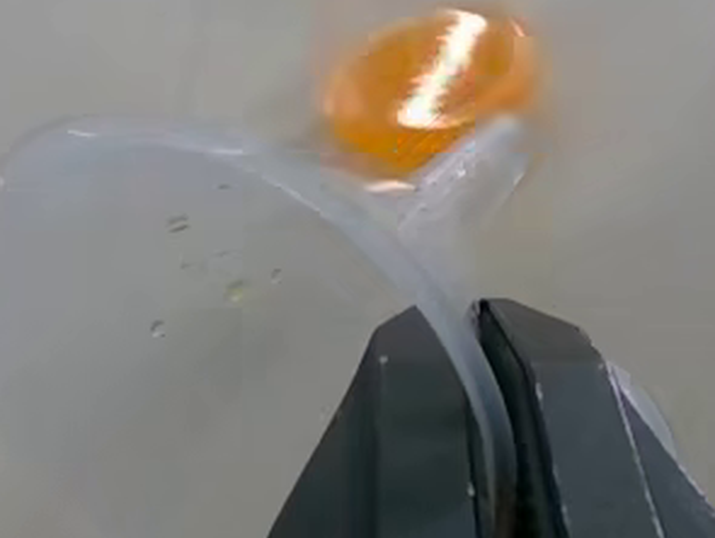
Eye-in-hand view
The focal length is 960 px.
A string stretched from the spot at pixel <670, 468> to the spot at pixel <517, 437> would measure 1.1cm.
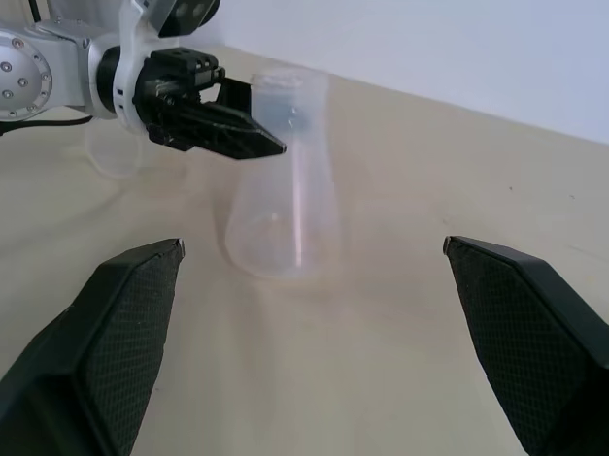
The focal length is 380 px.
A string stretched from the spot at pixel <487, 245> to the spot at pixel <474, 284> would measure 1.0cm.
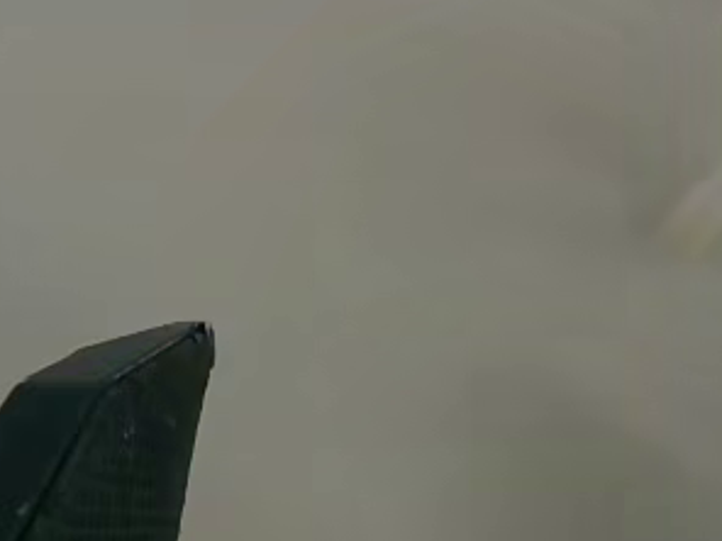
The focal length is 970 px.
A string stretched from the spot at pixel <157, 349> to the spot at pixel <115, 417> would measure 1.3cm.
